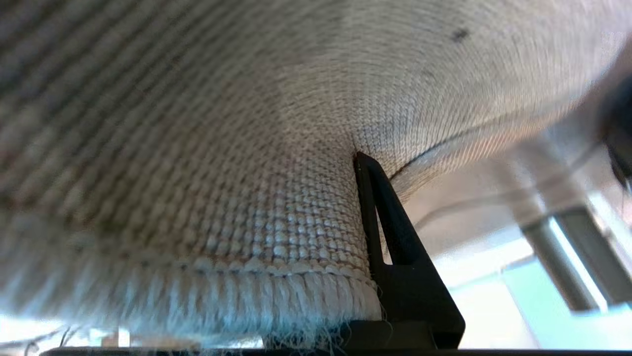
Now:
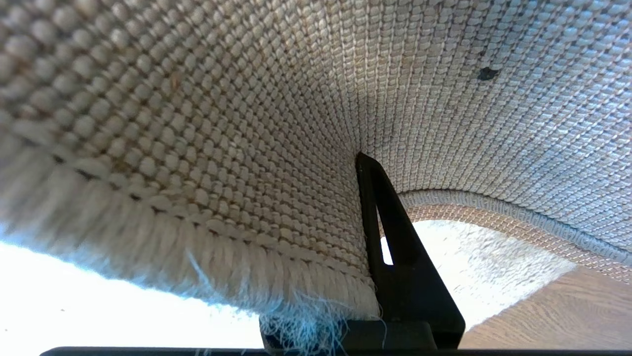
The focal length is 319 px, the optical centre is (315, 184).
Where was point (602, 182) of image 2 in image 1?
out of view
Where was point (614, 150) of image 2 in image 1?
out of view
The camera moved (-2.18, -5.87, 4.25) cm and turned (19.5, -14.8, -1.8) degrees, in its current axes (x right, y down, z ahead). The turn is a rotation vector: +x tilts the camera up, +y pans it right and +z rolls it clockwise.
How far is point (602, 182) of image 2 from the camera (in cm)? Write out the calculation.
In image 1: out of view, so can't triangulate
Depth by eye ≈ 12.9 cm
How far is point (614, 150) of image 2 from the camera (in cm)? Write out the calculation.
In image 1: out of view, so can't triangulate
Depth by eye ≈ 11.6 cm
